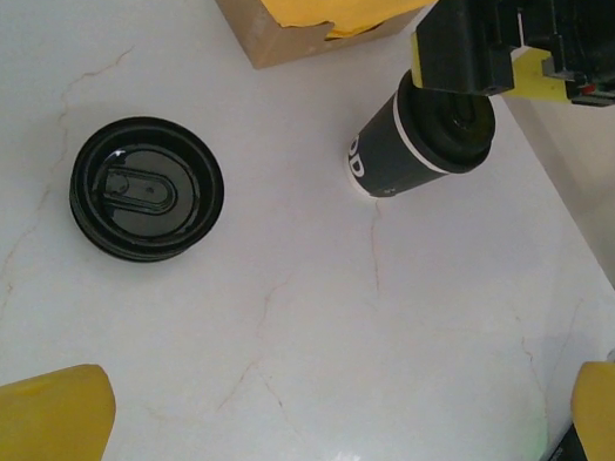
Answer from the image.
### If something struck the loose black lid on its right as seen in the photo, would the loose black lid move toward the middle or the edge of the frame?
the edge

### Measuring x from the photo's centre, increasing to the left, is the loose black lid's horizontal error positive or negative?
positive

